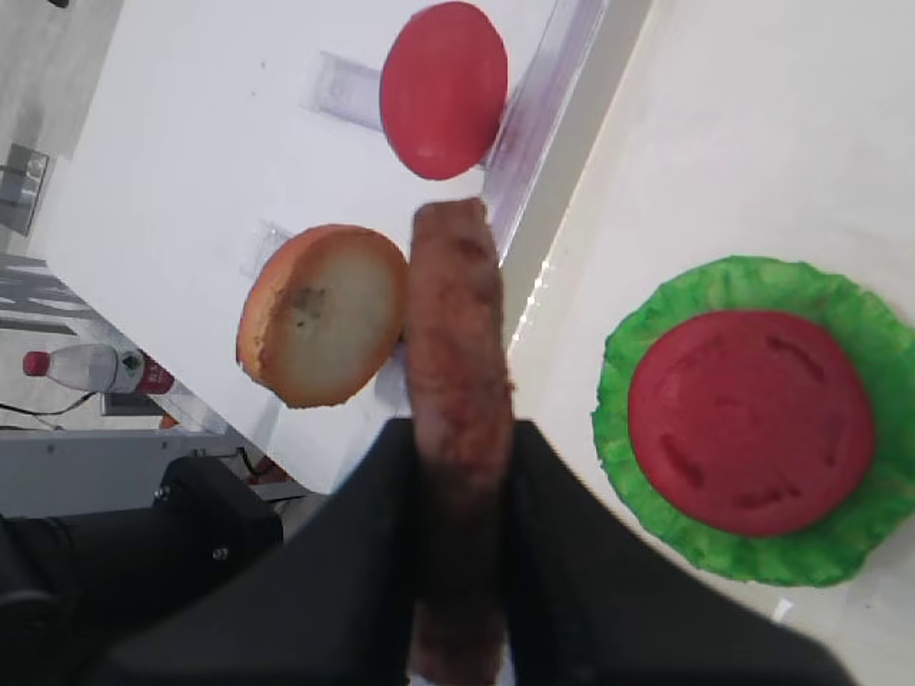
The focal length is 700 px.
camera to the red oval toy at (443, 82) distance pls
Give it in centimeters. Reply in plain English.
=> Approximately 31.4 centimetres.
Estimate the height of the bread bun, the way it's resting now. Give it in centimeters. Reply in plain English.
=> It's 10.2 centimetres tall.
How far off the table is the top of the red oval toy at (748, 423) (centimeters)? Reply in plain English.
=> Its top is 3.7 centimetres up.
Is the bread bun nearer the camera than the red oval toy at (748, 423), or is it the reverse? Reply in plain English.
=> The red oval toy is closer.
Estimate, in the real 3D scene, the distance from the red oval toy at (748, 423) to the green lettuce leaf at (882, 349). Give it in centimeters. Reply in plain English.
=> Around 5.0 centimetres.
